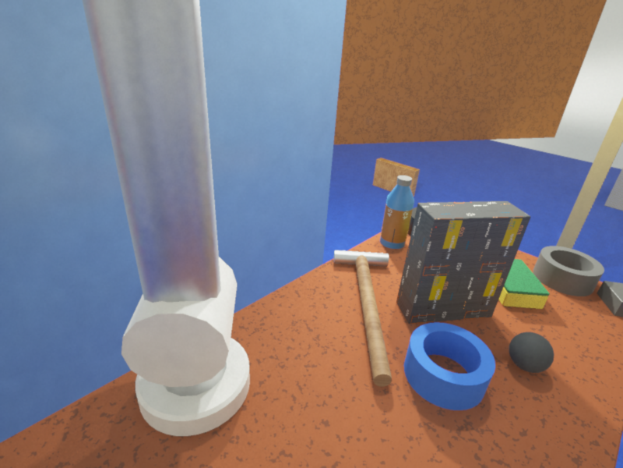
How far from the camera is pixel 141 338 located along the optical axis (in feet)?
1.177

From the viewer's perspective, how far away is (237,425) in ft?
1.442

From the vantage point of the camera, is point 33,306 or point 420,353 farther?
point 33,306

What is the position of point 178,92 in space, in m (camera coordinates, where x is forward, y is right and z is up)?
(0.279, -0.101, 0.107)

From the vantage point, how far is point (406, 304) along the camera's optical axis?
2.021 ft

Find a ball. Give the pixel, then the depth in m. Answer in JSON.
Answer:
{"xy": [531, 352], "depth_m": 0.511}

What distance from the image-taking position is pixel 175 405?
1.377 feet

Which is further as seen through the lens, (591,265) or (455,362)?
(591,265)

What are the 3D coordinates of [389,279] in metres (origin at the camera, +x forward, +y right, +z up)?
(0.721, 0.154, -0.090)

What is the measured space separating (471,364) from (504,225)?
0.208 metres

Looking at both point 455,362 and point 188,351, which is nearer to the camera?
point 188,351

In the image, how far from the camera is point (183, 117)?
289 millimetres

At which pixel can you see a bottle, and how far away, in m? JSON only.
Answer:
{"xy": [397, 214], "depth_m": 0.786}

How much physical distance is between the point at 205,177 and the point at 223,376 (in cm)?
26.2

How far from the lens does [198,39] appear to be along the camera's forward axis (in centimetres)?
28.6

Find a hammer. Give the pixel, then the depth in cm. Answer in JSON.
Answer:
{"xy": [370, 310], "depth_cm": 60.0}

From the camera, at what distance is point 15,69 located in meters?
0.546

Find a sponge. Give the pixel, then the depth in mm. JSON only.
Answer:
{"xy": [523, 288], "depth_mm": 661}

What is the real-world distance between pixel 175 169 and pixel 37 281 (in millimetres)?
562

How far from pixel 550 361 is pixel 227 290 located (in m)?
0.453

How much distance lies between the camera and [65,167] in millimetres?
640
